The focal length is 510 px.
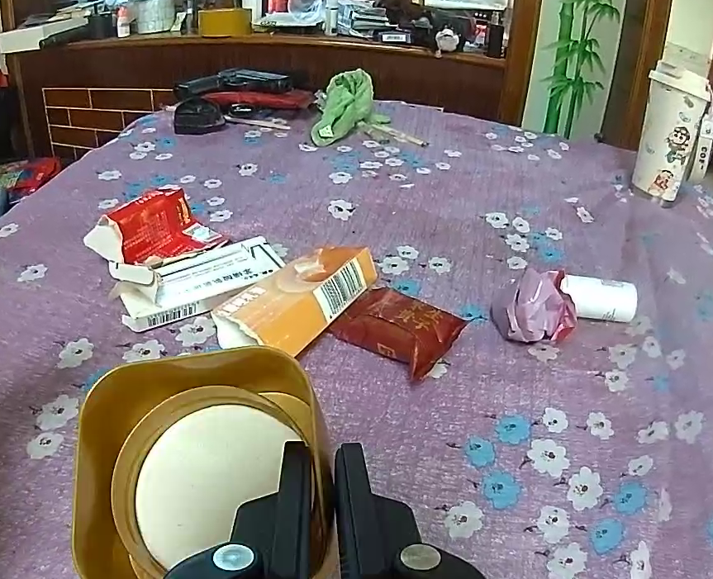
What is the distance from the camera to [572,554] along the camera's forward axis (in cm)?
19.8

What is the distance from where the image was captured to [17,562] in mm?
162

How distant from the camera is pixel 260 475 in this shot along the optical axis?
11.5 cm

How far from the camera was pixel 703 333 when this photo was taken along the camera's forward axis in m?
0.347

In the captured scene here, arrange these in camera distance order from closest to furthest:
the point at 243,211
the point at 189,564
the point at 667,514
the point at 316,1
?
the point at 189,564
the point at 667,514
the point at 243,211
the point at 316,1

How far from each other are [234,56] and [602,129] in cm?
78.7

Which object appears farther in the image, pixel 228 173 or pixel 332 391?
pixel 228 173

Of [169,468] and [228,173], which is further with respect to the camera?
[228,173]

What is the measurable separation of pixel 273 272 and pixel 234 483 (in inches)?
9.31

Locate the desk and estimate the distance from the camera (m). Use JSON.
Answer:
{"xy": [525, 527], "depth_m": 0.211}

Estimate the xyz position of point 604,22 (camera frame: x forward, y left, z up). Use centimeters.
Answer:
(86.9, -52.9, 56.6)

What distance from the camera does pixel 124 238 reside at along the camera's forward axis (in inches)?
13.25

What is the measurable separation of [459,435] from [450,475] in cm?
2.7

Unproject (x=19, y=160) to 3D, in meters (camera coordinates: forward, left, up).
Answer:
(1.055, 0.846, 0.347)

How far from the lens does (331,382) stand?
281 mm

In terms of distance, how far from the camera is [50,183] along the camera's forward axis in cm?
47.1

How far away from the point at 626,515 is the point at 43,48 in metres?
1.296

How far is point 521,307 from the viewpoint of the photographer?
30.8 centimetres
